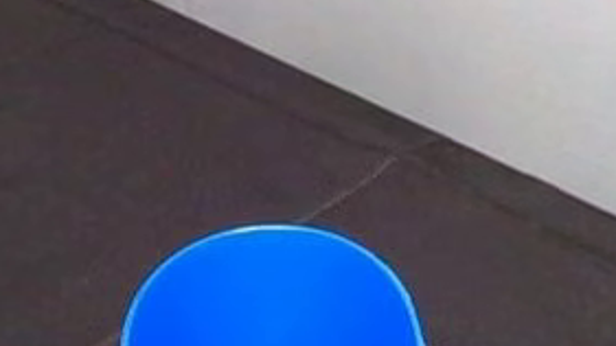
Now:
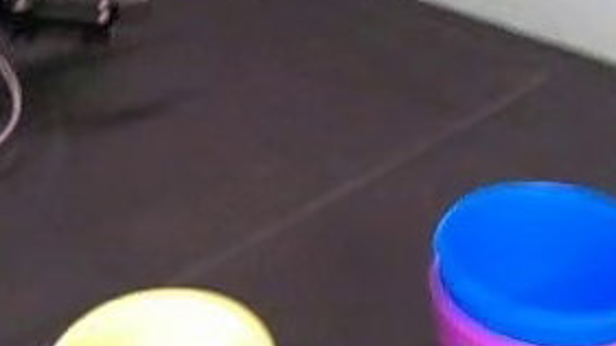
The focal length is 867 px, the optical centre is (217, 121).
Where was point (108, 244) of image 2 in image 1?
out of view
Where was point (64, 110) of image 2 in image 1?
out of view
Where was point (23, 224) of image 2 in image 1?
out of view
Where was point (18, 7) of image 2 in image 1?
out of view
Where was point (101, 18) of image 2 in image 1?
out of view
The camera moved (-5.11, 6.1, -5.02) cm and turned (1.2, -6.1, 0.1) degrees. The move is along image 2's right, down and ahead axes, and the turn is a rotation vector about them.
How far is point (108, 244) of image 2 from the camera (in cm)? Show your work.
Match in image 1: out of view, so can't triangulate
Depth by eye ≈ 41.8 cm
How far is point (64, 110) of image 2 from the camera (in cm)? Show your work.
Match in image 1: out of view, so can't triangulate
Depth by eye ≈ 54.3 cm
